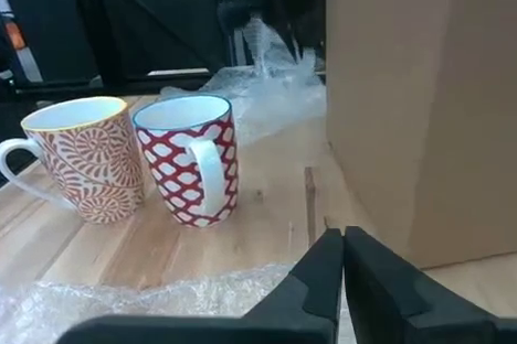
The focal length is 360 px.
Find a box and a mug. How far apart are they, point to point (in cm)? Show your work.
Box: pixel (493, 72), depth ≈ 18.5 cm
Mug: pixel (80, 140), depth ≈ 29.8 cm
Gap across the image ≈ 28.8 cm
Depth gap = 29.8 - 18.5 = 11.3 cm
Distance = √(gap across the image² + depth gap²) = √(28.8² + 11.3²) = 30.9 cm
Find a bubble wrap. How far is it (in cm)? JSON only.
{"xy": [9, 321], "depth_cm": 25.7}
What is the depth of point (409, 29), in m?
0.203
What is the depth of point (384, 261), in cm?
8.0
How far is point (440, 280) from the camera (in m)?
0.273
